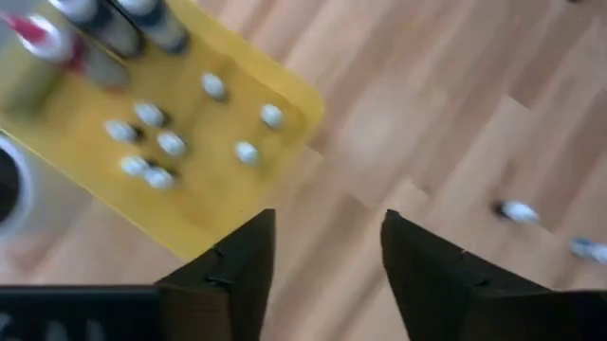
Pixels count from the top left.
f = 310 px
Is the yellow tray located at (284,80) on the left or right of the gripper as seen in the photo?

left

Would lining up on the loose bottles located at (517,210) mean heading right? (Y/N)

Y

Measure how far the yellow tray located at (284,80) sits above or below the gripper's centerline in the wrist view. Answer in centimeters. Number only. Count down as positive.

-3.6

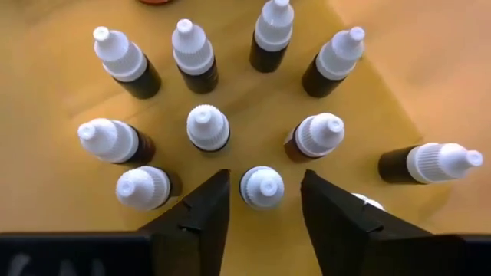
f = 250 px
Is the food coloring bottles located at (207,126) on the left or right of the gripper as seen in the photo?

left

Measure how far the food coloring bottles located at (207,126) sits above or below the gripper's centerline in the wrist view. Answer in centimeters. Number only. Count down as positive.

-2.9

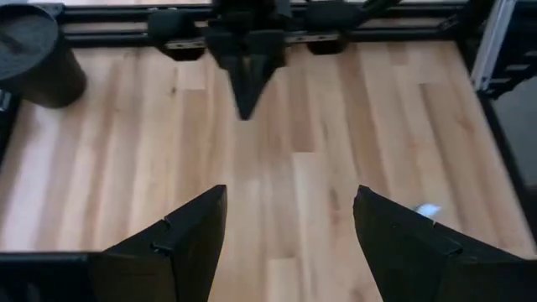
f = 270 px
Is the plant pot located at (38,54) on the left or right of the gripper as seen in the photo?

left

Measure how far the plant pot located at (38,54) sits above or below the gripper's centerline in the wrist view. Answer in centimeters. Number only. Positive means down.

-5.7

